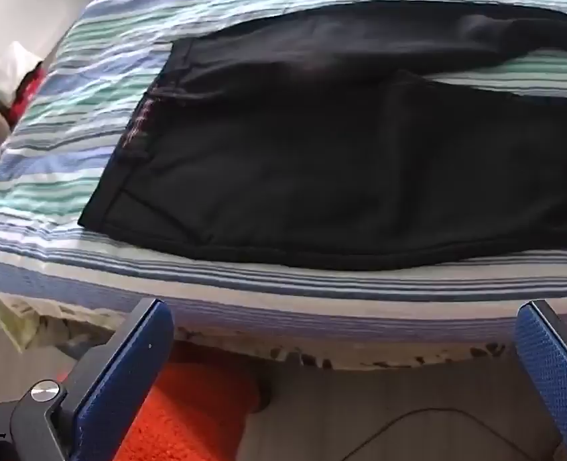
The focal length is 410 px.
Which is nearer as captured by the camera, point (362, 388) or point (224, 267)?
point (224, 267)

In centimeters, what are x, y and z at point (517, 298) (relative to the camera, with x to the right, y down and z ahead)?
(18.6, 6.0, 29.3)

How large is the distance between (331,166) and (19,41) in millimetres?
2182

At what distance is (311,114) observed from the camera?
0.419 meters

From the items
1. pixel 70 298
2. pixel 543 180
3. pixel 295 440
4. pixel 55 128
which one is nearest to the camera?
pixel 543 180

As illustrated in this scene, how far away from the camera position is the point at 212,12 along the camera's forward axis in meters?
0.628

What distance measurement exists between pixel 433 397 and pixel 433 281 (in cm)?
47.0

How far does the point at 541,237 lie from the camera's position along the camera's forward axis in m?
0.293

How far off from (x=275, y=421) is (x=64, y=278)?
1.622 feet

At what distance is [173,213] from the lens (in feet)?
1.290

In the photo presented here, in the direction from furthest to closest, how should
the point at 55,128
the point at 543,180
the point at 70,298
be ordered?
the point at 55,128
the point at 70,298
the point at 543,180

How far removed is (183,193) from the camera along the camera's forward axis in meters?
0.405

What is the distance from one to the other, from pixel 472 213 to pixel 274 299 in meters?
0.181

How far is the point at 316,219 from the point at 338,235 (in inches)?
0.99

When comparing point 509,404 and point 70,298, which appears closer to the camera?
point 70,298

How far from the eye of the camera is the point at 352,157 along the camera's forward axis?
1.251ft

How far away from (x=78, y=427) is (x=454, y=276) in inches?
11.91

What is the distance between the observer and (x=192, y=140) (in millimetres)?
446

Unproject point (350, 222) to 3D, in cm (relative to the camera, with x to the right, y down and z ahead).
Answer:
(5.7, -0.7, 35.0)

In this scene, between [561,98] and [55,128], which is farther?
[55,128]

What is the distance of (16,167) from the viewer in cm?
56.6

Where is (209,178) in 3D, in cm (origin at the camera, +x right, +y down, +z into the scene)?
(-7.5, -5.1, 40.9)

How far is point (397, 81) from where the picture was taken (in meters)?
0.405
